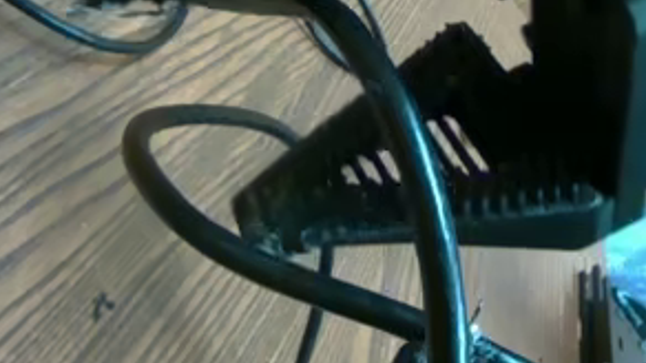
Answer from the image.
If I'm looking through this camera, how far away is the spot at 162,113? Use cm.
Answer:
29.1cm
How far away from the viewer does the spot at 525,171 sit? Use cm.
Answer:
14.9cm
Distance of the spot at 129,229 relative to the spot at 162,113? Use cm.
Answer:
5.2cm
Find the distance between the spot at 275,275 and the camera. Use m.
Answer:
0.132m
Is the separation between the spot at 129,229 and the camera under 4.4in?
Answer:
Nope
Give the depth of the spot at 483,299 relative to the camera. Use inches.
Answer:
17.4in
